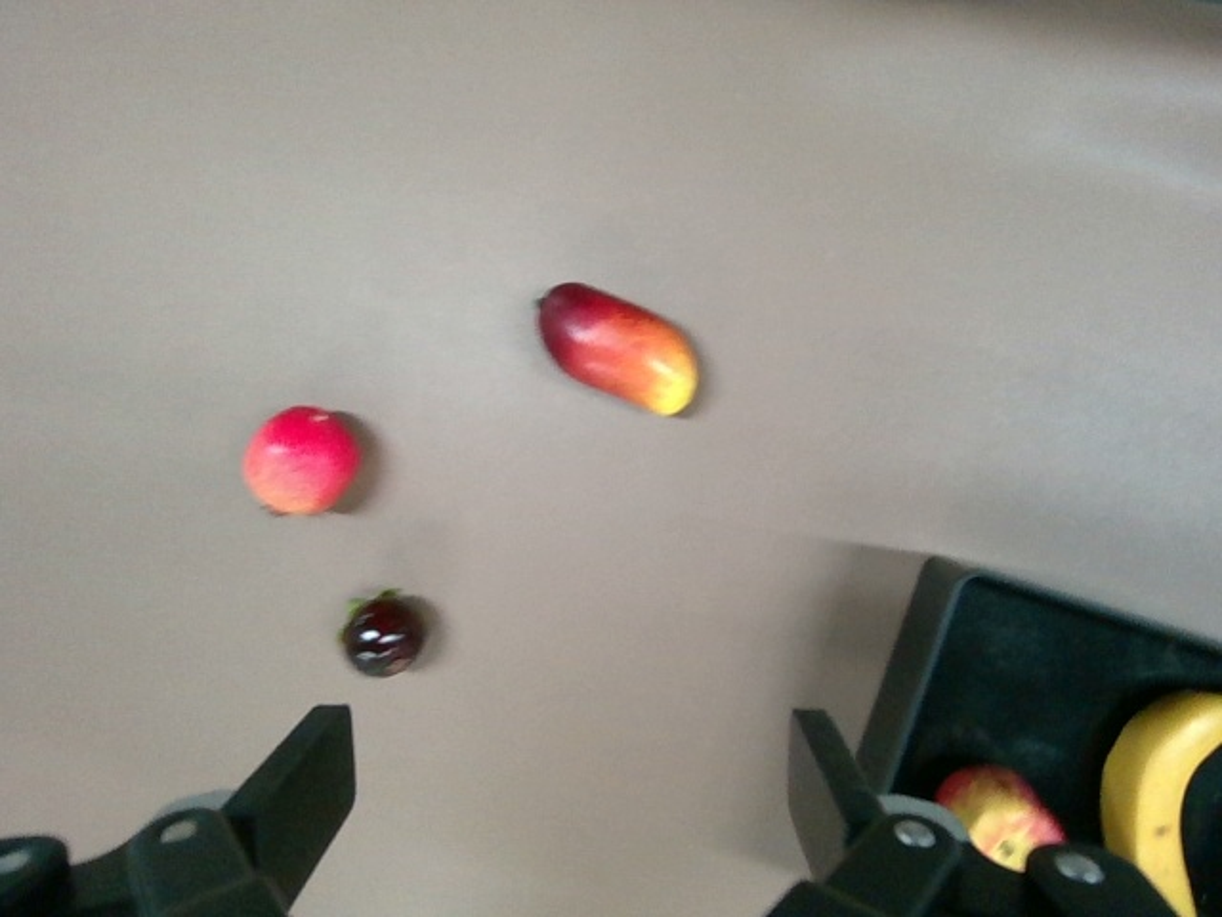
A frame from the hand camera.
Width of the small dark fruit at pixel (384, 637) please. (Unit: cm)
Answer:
~5.8 centimetres.
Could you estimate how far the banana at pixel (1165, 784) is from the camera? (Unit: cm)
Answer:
~46.6 centimetres.
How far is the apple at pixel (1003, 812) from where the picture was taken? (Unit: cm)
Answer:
~46.0 centimetres.
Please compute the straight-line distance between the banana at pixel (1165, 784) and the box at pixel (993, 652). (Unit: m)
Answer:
~0.121 metres.
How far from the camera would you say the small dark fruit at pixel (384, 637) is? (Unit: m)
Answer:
~0.540 metres.
